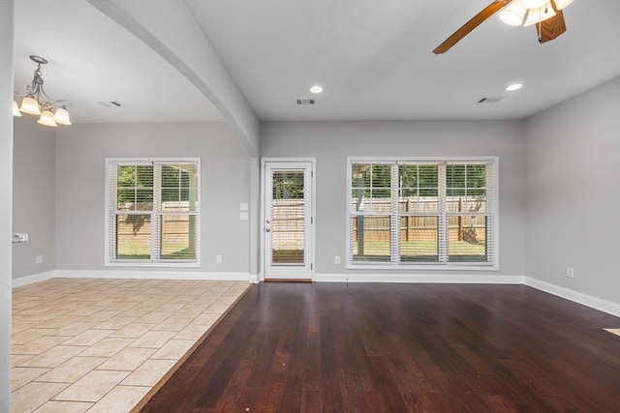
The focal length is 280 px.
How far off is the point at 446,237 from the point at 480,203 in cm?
82

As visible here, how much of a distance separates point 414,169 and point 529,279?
2.54 metres

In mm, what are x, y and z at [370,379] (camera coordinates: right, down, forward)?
(431, 1235, 2023)

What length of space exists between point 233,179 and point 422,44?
3.47 metres

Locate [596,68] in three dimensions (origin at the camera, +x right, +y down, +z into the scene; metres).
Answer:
(3.09, -1.50, 3.07)

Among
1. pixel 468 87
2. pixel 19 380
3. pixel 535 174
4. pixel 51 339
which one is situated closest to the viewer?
pixel 19 380

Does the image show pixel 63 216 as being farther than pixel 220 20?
Yes

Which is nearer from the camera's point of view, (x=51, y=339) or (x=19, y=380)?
(x=19, y=380)

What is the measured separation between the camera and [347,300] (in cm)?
386

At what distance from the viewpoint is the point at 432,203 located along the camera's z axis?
4.89 meters

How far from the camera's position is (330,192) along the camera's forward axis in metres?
4.87

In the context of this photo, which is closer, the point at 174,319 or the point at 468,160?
the point at 174,319

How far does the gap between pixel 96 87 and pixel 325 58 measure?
9.61ft

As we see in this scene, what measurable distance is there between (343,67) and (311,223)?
2.56 meters

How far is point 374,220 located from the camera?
16.0 feet

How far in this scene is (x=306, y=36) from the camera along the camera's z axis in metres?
2.55

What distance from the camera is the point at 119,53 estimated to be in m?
2.80

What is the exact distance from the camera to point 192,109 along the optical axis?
435 cm

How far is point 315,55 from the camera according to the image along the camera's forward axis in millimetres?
2857

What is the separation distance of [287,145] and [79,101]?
3036mm

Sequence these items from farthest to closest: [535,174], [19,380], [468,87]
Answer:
1. [535,174]
2. [468,87]
3. [19,380]

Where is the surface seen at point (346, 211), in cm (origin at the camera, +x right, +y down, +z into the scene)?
(62, 8, 484)

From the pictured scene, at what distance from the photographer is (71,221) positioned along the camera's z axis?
5035mm
